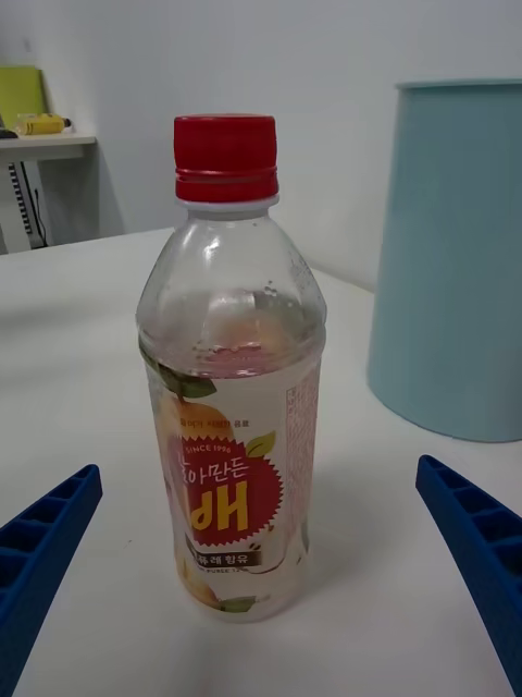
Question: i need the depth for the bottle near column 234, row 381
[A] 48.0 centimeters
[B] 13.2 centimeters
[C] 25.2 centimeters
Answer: [B] 13.2 centimeters

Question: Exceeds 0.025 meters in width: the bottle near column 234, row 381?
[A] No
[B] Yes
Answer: [B] Yes

